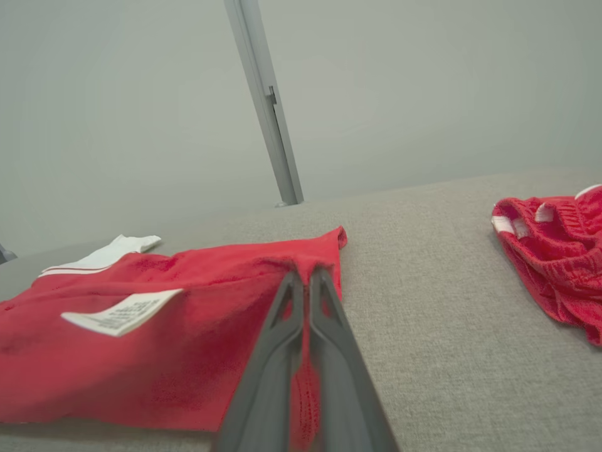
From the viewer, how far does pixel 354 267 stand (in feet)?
0.929

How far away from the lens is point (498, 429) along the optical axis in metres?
0.149

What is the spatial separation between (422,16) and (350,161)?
28.9 centimetres

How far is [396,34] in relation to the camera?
1.936 ft

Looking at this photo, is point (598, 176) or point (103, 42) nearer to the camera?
point (598, 176)

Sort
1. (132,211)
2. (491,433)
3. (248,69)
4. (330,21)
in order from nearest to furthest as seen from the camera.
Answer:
(491,433), (330,21), (248,69), (132,211)

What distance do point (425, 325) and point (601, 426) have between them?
0.100 m

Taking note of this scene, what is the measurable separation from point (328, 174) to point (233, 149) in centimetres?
23.5

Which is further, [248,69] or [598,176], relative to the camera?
[248,69]

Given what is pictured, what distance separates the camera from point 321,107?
0.672 m

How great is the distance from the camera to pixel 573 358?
0.171 metres

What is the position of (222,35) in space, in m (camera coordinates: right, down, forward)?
(-0.158, -0.379, 0.642)

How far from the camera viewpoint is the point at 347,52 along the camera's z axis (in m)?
0.616

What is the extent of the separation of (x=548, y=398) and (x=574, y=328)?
58 millimetres

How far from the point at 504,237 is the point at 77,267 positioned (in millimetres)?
492

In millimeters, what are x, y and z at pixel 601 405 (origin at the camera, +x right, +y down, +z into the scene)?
(158, 93, 148)

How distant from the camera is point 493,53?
58.1 cm

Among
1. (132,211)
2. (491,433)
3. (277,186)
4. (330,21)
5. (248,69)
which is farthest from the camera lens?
(132,211)

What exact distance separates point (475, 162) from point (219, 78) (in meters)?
0.579

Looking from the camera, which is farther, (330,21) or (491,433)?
(330,21)

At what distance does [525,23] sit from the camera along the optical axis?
553mm

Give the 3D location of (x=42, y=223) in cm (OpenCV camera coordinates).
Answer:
(-79.5, -0.9, 93.6)

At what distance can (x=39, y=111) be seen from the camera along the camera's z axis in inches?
29.99
